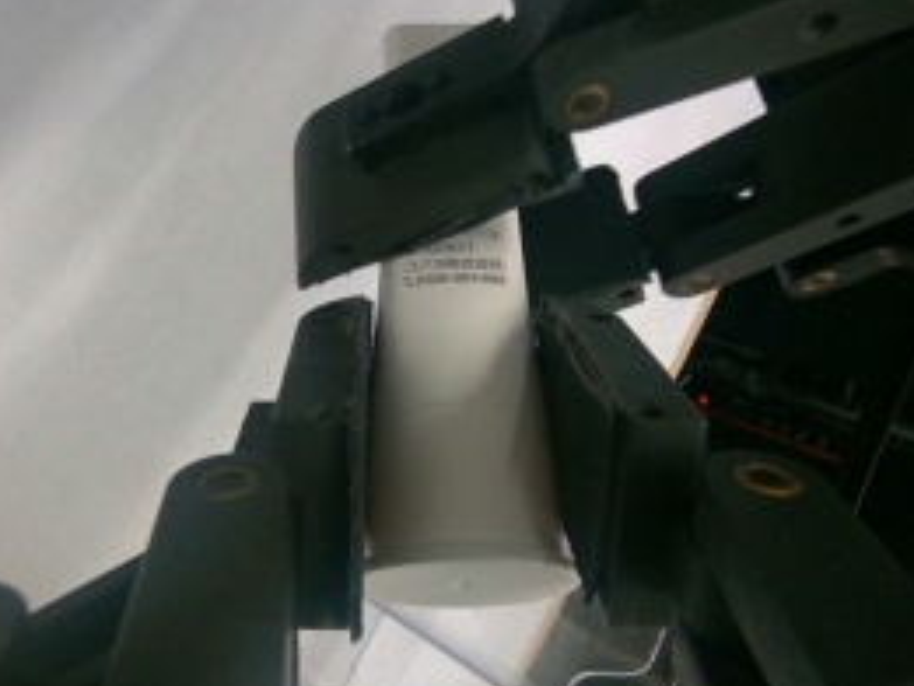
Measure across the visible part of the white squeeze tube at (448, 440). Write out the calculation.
True size ≈ 4.0 cm
Endpoints: (417, 250), (475, 603)
Size in pixels = √((475 − 417)² + (603 − 250)²) = 358 px
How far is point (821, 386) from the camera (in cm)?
202.5
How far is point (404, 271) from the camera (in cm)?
9.1
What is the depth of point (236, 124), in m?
0.169
